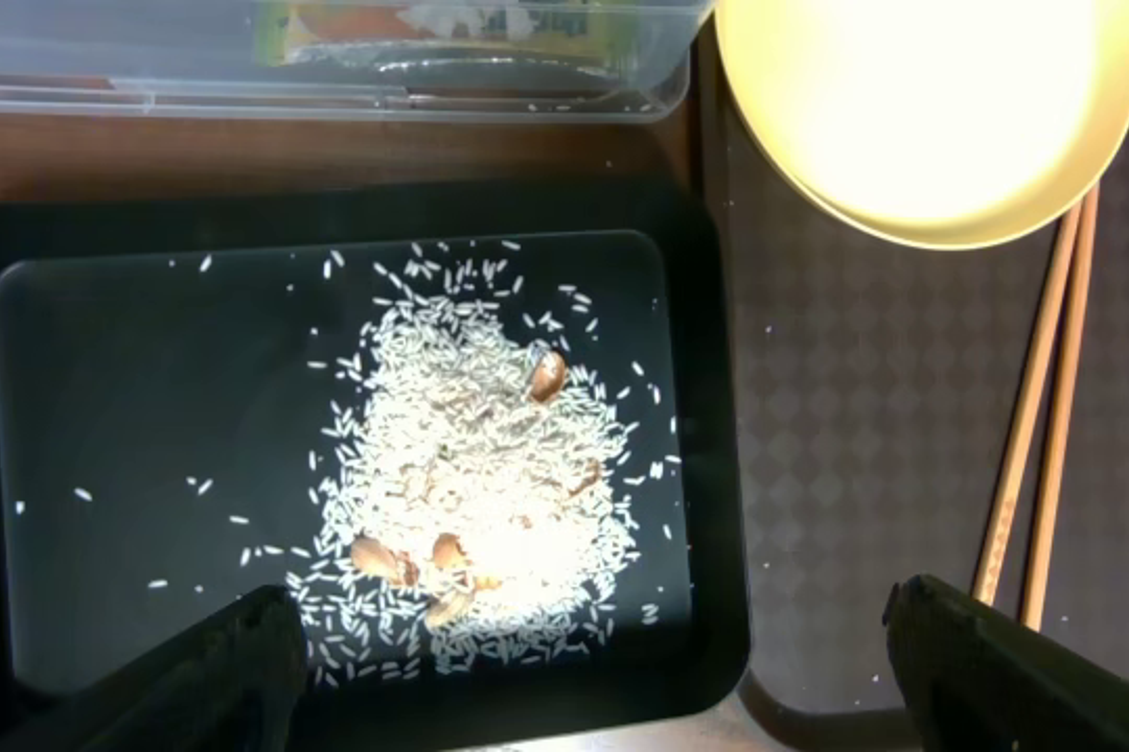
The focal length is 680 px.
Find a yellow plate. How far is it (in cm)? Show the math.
Location: (935, 111)
Edge pixels: (747, 124), (1127, 124)
Size in pixels = 1127 − 747 = 380 px
Physical size ≈ 15.7 cm
Distance from the camera = focal length × physical size ÷ size in pixels = 680 × 15.7 ÷ 380 = 28.1 cm
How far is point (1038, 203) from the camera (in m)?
0.276
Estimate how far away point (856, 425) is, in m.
0.279
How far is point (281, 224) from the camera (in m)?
0.240
